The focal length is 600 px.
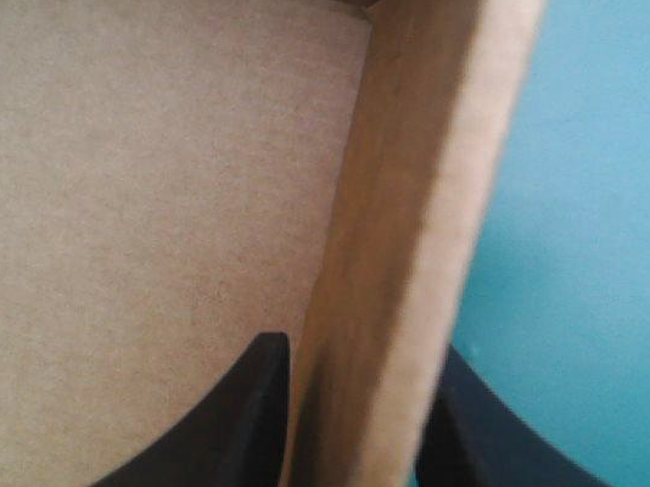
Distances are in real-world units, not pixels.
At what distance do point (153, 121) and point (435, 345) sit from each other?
10.8 centimetres

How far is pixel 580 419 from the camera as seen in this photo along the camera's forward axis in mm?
180

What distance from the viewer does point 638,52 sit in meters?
0.16

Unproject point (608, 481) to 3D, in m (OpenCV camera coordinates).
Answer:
(0.085, 0.071, 0.182)

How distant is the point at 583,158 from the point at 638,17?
0.131 ft

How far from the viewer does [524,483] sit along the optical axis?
72mm

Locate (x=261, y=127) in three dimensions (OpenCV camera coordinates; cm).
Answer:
(-1.6, -2.9, 14.8)

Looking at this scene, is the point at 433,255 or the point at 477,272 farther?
the point at 477,272

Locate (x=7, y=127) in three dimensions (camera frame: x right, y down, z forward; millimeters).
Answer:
(-81, -30, 157)

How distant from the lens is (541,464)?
76mm

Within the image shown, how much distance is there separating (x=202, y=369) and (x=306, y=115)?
0.07 metres

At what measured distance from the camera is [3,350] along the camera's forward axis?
16.7 cm

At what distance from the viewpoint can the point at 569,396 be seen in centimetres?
17.9

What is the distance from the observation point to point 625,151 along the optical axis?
165 mm

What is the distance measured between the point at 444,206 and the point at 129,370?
0.12 meters

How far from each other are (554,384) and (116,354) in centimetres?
12.5

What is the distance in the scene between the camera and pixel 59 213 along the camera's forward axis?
0.527 feet

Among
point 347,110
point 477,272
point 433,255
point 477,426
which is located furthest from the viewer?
point 477,272

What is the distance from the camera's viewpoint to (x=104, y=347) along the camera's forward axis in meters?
0.16

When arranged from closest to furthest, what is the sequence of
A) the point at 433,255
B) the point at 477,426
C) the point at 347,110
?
the point at 433,255
the point at 477,426
the point at 347,110

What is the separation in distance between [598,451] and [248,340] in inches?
4.33

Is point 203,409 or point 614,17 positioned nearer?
point 203,409

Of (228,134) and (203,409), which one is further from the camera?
(228,134)
